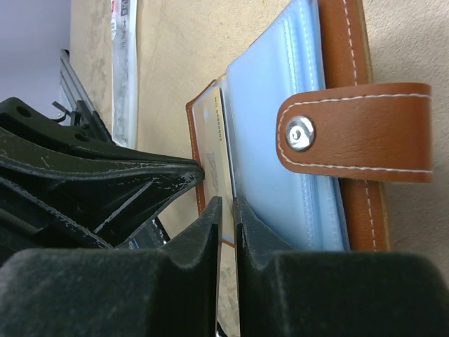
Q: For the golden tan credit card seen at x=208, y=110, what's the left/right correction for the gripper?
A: left: 1 centimetre
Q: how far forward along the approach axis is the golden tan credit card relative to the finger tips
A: roughly 5 centimetres
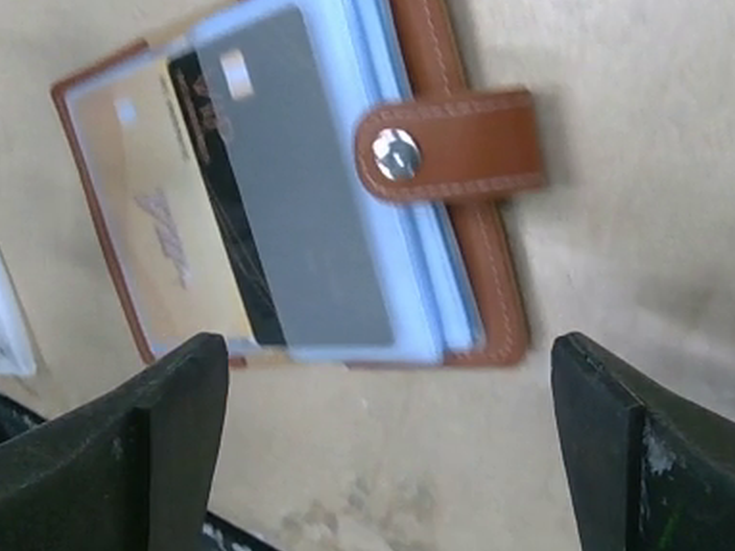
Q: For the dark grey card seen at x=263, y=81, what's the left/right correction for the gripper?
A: left: 3 centimetres
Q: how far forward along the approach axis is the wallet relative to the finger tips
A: roughly 3 centimetres
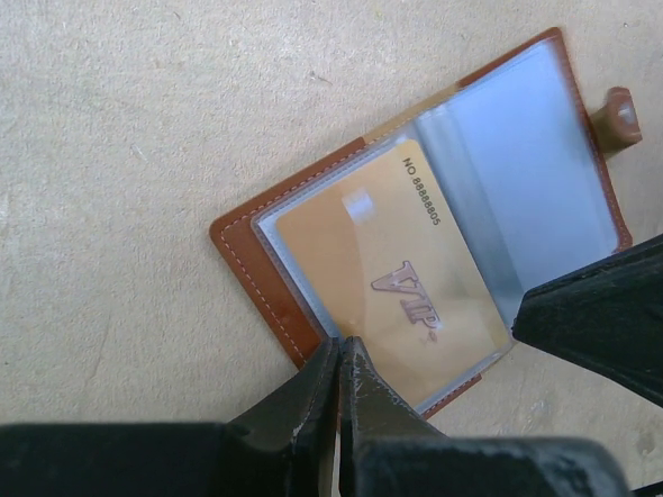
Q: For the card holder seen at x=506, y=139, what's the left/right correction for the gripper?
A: right: 6 centimetres
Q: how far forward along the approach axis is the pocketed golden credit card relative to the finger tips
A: roughly 3 centimetres
